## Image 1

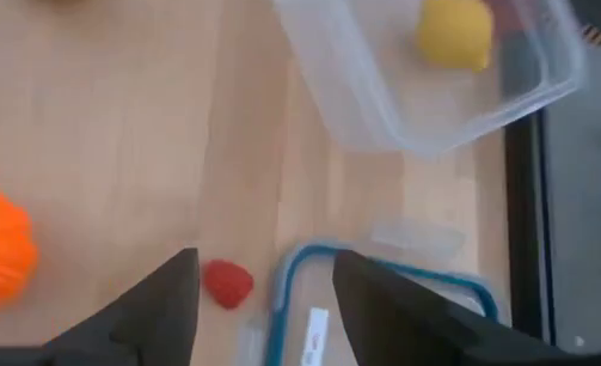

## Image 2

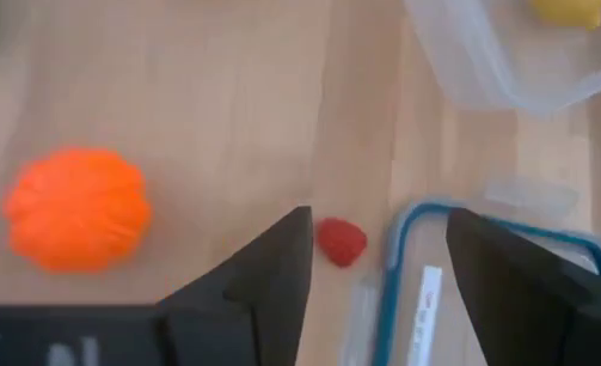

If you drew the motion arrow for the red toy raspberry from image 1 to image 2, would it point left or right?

Right

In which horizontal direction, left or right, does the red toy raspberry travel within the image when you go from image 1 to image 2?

Right

